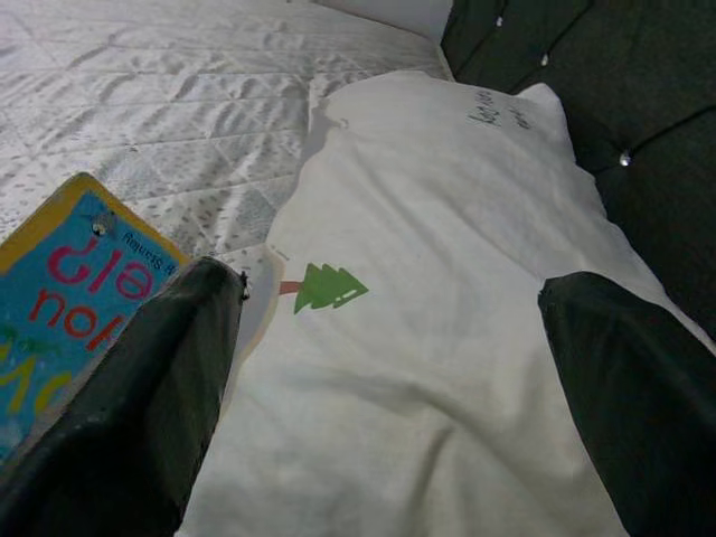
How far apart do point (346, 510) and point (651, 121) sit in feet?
1.491

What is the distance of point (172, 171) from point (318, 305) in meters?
0.351

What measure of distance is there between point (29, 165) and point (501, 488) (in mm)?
527

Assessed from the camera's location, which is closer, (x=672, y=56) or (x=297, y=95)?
(x=672, y=56)

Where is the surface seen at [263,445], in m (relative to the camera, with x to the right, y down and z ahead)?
(-0.052, 0.096, 0.241)

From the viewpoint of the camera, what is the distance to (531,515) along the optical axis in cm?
21.6

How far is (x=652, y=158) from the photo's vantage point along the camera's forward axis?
1.440 ft

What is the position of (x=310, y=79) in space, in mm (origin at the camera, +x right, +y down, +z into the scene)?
(-97, -349, 861)

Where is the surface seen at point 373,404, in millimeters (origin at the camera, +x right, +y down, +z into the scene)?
(6, 72, 232)

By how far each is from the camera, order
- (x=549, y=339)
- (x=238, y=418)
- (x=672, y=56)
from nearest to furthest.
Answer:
1. (x=549, y=339)
2. (x=238, y=418)
3. (x=672, y=56)

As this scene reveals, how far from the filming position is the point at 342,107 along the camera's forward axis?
1.632ft

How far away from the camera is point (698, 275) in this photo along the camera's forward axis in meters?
0.365

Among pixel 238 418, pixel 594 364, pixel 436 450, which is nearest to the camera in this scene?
pixel 594 364

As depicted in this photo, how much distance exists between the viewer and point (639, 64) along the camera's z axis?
482mm

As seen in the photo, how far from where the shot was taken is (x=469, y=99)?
49.4cm

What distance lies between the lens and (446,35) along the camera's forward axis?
1.226 meters

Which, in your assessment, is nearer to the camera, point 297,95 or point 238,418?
point 238,418

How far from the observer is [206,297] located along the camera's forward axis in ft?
0.263

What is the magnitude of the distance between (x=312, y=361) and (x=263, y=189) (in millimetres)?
358

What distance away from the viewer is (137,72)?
68.6 centimetres

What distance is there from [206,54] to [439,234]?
0.701 m

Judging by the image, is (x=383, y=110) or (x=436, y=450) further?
(x=383, y=110)

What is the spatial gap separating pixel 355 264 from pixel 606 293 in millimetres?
213
